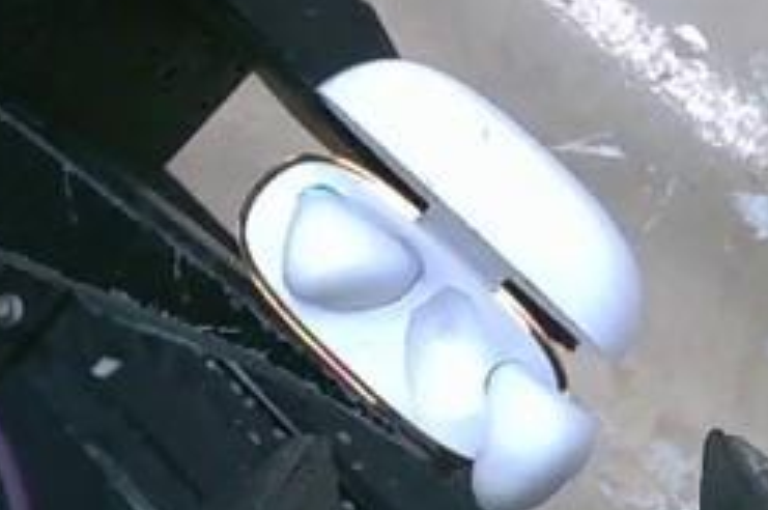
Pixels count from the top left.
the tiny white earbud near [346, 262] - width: 0.7 inches.
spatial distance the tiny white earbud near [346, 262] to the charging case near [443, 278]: 0.5 inches.
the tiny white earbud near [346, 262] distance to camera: 6.3 inches.
